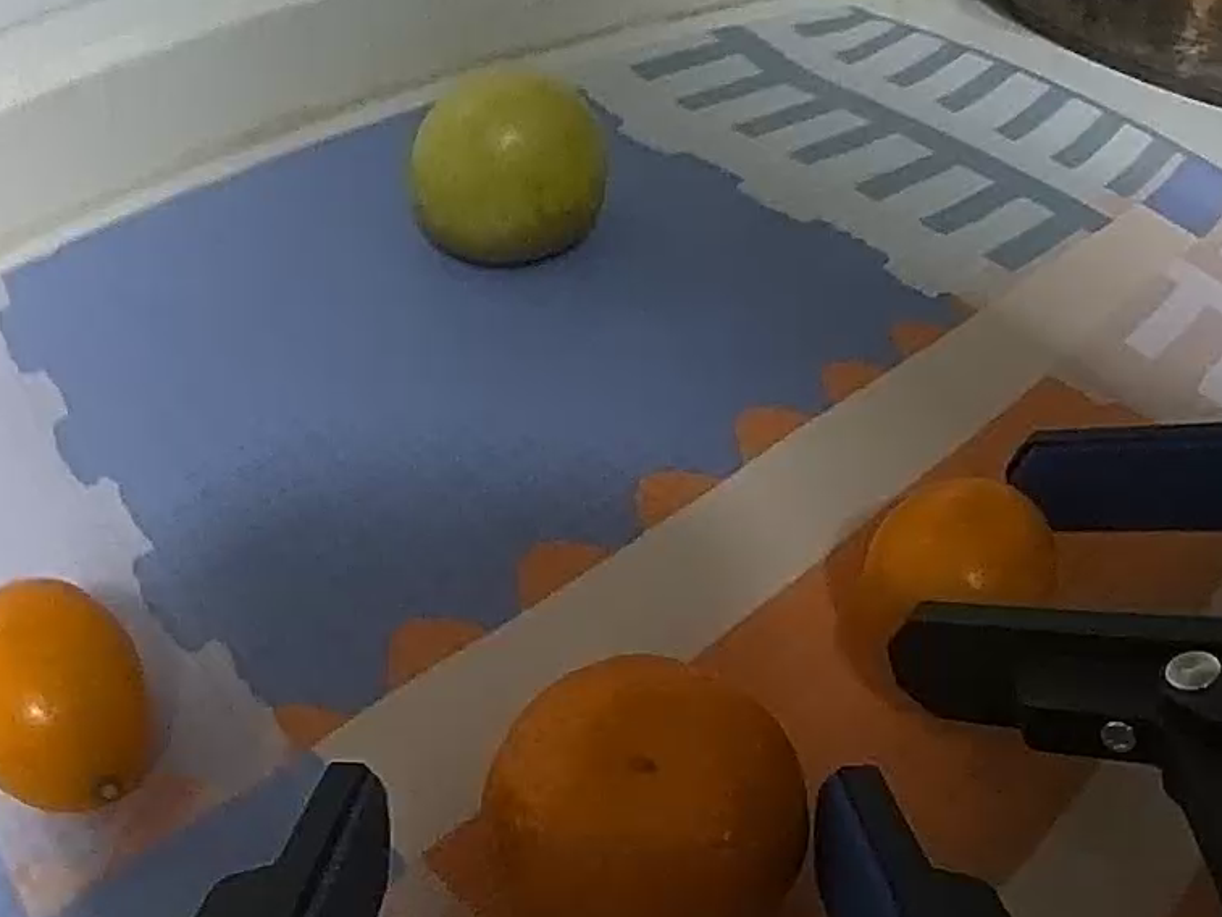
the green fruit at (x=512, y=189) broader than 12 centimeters No
